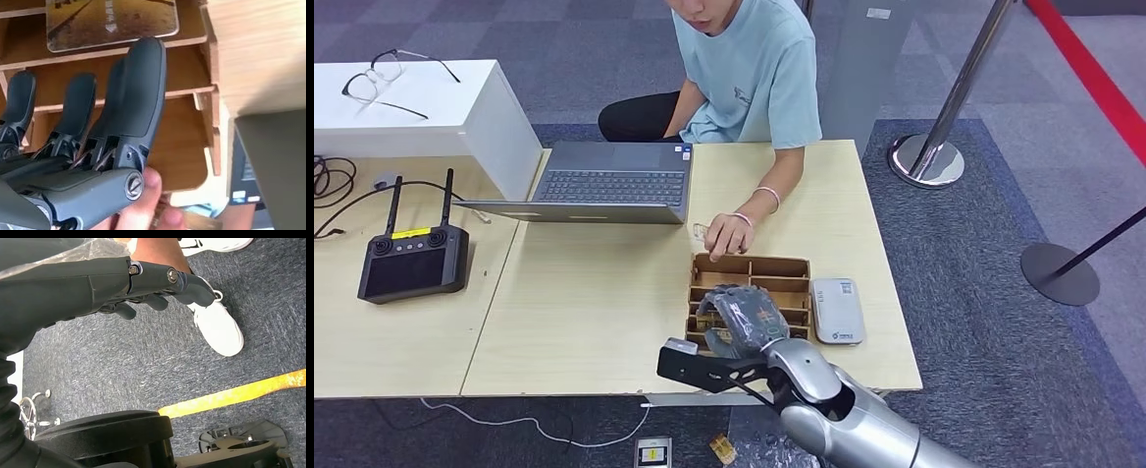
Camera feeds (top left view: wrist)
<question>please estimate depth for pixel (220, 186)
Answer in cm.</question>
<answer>It's roughly 56.9 centimetres from the lens.</answer>
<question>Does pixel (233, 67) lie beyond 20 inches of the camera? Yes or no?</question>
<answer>No.</answer>
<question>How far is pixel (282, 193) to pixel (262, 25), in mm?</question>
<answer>Around 131 millimetres.</answer>
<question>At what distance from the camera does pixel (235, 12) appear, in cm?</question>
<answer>Roughly 29.0 centimetres from the viewpoint.</answer>
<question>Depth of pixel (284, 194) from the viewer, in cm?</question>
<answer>Its depth is about 31.2 centimetres.</answer>
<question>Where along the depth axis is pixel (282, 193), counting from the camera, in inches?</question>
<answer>Roughly 12.3 inches.</answer>
